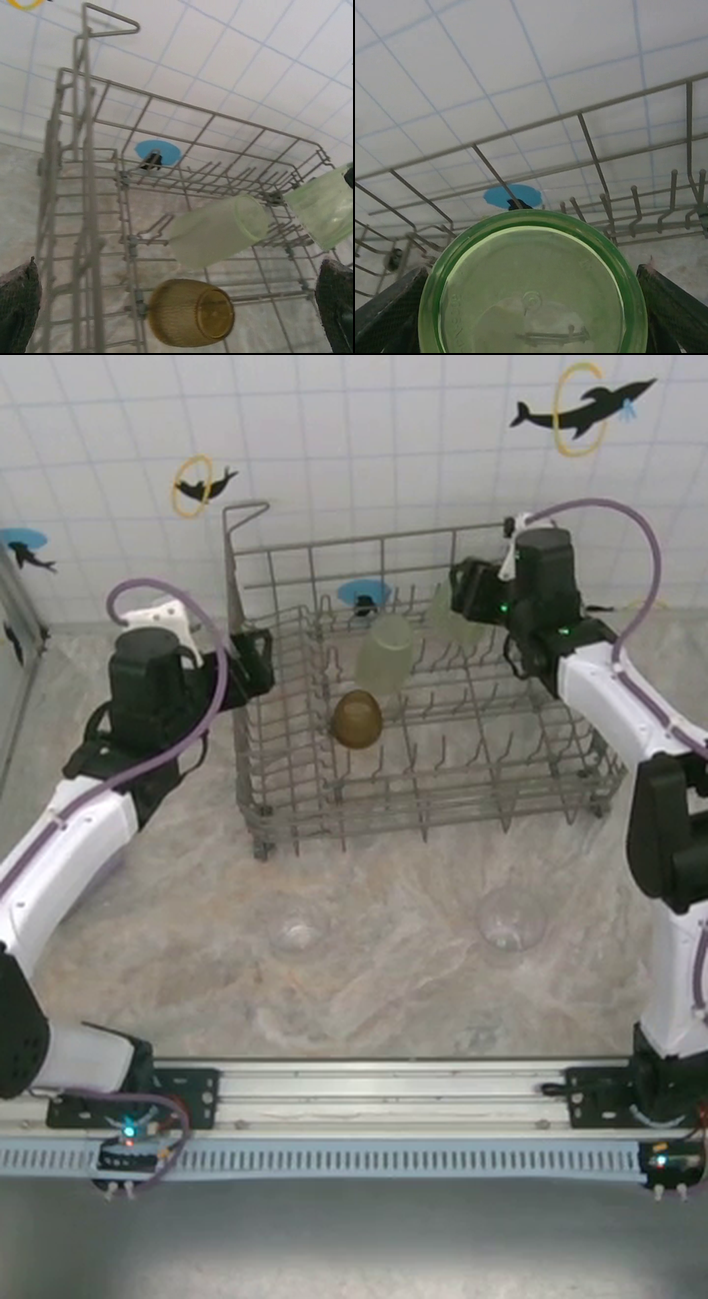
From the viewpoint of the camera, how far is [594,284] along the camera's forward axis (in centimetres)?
8.5

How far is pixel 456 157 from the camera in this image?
0.361m

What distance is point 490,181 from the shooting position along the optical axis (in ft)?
1.281

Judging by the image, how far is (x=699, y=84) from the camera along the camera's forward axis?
9.23 inches

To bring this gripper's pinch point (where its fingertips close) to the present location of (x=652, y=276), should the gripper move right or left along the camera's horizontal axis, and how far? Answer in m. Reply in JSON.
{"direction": "right", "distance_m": 0.032}

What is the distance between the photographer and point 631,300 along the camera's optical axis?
0.252 ft

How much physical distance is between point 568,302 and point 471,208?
38.3cm

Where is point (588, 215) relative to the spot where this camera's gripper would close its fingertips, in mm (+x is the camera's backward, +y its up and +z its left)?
(-275, -16, -73)

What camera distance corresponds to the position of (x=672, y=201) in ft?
1.045

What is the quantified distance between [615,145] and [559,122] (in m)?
0.065

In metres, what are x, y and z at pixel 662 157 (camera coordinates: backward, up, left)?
(-0.302, 0.020, -0.137)

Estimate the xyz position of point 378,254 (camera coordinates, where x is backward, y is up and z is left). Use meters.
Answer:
(-0.492, -0.136, 0.267)

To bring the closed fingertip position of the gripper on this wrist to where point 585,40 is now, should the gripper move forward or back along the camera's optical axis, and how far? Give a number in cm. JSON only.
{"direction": "forward", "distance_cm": 12.7}

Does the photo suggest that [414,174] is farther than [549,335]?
Yes

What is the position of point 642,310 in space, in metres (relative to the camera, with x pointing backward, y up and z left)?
(-0.072, -0.034, -0.028)

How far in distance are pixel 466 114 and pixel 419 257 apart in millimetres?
256

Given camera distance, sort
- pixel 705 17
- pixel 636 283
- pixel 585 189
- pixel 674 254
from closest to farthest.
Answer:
pixel 636 283
pixel 705 17
pixel 674 254
pixel 585 189

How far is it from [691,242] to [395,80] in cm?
34.6

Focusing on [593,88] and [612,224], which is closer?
[593,88]

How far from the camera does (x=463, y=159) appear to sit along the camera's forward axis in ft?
1.188

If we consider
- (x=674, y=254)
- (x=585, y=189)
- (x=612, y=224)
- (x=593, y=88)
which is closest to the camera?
(x=593, y=88)

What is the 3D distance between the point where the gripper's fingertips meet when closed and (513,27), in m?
0.198

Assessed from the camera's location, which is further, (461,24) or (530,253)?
(461,24)

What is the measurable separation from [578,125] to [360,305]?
0.425 metres

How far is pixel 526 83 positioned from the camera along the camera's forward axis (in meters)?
0.261

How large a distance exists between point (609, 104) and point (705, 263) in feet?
0.611

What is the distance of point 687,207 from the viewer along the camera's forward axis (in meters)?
0.303
